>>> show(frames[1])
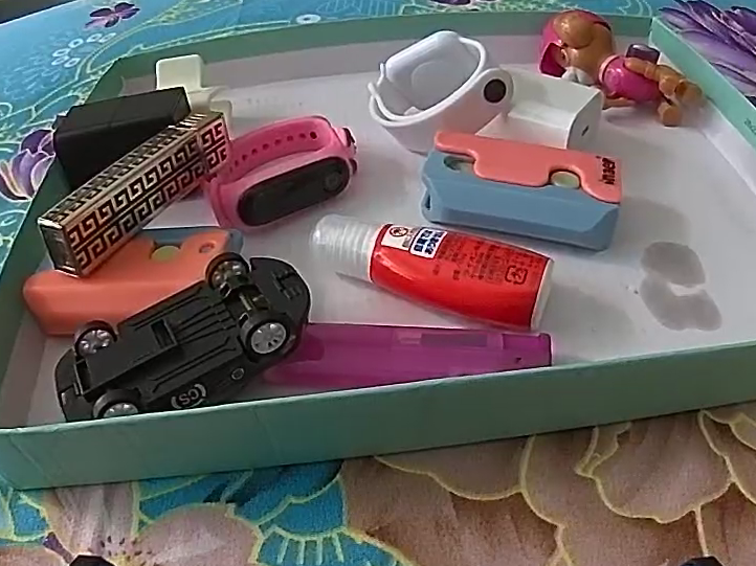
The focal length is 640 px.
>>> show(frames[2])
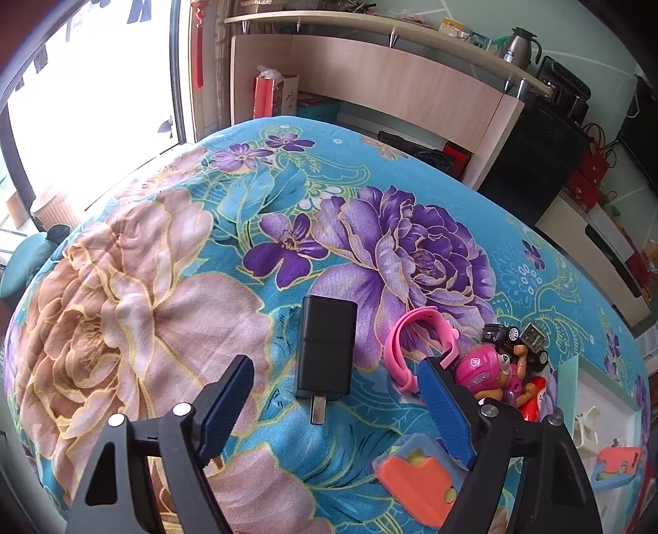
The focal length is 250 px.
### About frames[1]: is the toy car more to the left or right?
Left.

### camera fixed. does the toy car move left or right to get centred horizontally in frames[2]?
Left.

